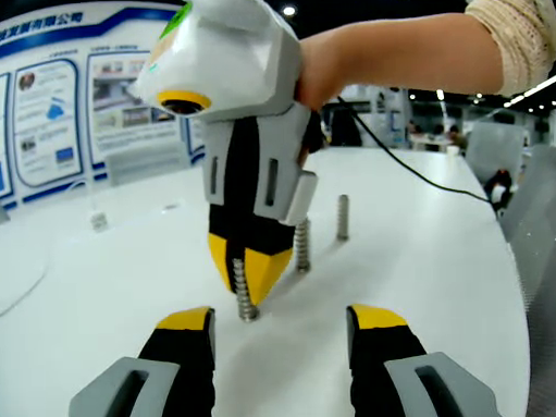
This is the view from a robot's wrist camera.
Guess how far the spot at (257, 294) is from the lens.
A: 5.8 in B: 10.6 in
A
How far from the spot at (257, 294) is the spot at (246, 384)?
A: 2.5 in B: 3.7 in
A
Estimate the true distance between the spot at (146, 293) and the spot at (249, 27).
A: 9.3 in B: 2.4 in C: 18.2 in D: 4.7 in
A
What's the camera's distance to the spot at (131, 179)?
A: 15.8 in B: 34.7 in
B
